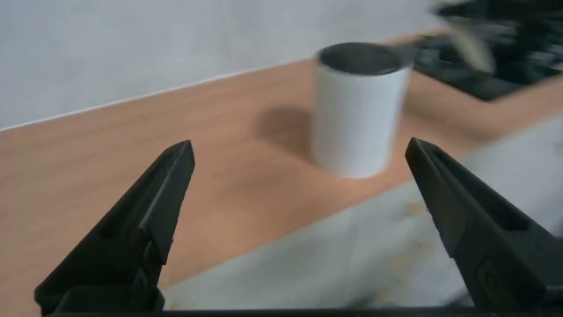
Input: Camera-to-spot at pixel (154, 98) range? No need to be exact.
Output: About 81 centimetres
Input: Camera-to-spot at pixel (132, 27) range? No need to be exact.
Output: About 72 centimetres
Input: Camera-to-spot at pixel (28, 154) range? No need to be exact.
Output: About 62 centimetres
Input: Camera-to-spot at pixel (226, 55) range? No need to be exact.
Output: About 88 centimetres
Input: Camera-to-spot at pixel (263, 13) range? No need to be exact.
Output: About 86 centimetres
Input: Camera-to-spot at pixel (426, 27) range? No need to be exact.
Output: About 124 centimetres
